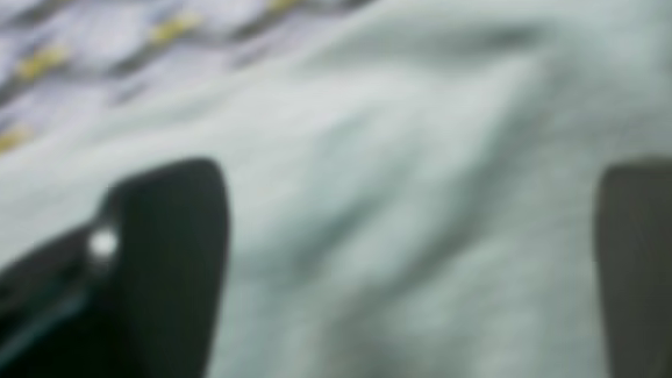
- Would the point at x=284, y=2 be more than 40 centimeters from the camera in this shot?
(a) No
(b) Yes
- (a) No
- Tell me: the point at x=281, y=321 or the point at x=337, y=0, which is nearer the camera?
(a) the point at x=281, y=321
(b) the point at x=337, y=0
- (a) the point at x=281, y=321
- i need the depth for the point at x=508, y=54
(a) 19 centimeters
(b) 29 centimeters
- (a) 19 centimeters
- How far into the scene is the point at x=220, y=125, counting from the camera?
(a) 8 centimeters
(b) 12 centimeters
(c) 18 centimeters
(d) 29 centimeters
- (c) 18 centimeters
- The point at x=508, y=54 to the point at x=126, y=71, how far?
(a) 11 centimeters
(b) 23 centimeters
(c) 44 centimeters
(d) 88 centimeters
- (a) 11 centimeters
